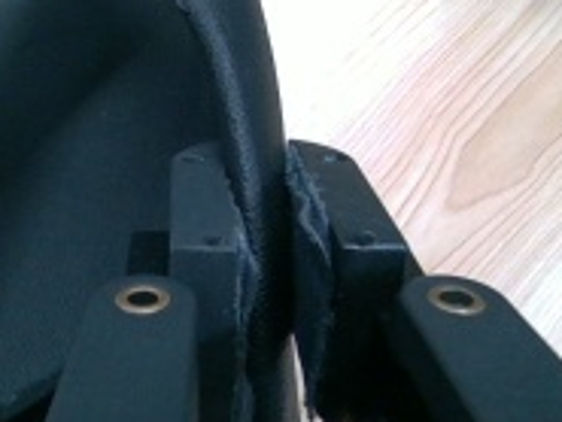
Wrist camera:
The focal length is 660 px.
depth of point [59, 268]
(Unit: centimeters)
12.1 centimeters
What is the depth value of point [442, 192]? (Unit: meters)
0.224 meters
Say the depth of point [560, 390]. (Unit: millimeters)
62 millimeters
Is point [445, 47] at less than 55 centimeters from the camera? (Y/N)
Y
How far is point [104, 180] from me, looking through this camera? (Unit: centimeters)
12.4 centimeters
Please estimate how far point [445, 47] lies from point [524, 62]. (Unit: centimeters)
3.1 centimeters
